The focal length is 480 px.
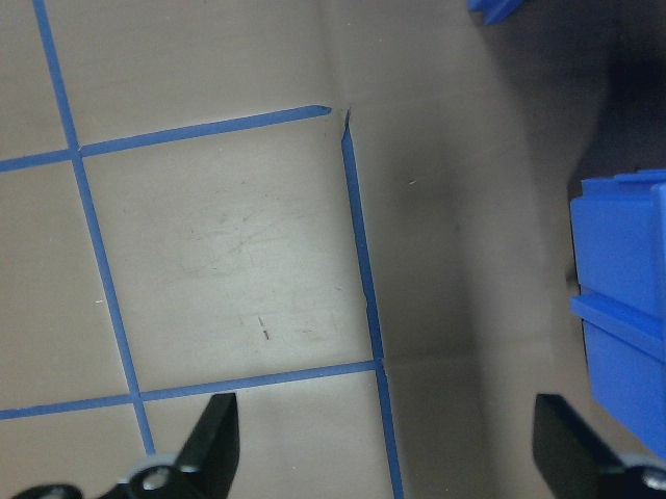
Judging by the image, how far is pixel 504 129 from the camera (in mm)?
411

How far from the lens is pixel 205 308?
0.45 meters

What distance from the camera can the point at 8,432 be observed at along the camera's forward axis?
482 millimetres

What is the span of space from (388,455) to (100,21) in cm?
47.3

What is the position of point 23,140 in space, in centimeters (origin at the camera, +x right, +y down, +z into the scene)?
(-28.1, -9.8, 42.9)

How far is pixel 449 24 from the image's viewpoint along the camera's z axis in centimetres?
39.7

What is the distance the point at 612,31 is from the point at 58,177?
19.37 inches

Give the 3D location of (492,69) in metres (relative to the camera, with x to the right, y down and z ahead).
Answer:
(0.130, -0.151, 0.402)

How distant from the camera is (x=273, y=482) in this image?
18.88 inches

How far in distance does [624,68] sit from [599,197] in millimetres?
130

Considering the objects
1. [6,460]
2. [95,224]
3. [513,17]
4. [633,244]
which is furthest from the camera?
[6,460]

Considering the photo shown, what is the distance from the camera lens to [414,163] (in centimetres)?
41.9

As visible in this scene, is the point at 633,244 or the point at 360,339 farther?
the point at 360,339

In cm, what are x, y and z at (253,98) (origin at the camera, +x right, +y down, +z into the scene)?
(-7.2, -13.1, 41.5)

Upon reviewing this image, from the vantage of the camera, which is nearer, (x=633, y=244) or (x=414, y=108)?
(x=633, y=244)

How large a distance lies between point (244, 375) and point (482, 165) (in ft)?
0.96

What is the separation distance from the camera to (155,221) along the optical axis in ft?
1.44

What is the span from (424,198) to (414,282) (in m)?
0.08

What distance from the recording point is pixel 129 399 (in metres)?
0.47

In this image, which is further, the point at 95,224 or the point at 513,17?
the point at 95,224

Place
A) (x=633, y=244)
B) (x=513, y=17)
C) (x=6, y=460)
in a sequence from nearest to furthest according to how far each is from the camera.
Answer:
(x=633, y=244), (x=513, y=17), (x=6, y=460)

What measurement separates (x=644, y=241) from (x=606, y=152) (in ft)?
0.48

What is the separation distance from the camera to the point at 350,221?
430 mm
